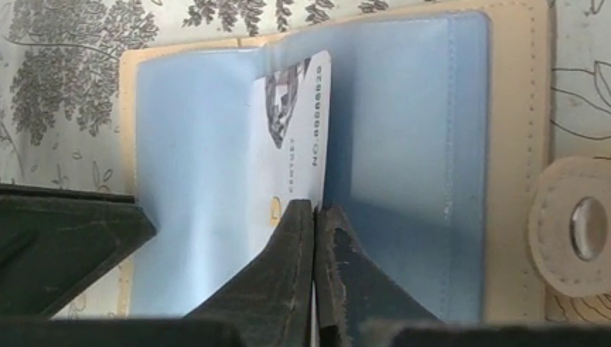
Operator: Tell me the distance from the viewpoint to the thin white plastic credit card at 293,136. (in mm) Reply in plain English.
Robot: Relative to the camera, the thin white plastic credit card at 293,136 sits at a depth of 170 mm.
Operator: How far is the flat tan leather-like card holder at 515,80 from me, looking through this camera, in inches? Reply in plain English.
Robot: From the lens, the flat tan leather-like card holder at 515,80 is about 6 in away.
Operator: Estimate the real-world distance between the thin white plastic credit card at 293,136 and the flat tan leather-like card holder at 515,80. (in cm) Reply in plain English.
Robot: The Euclidean distance from the thin white plastic credit card at 293,136 to the flat tan leather-like card holder at 515,80 measures 6 cm.
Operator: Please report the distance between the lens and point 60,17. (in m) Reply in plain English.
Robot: From the viewpoint of this photo, point 60,17 is 0.28 m away.
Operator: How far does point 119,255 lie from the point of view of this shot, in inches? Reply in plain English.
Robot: Along the camera's viewing axis, point 119,255 is 8 in out.
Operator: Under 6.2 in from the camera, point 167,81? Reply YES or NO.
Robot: NO
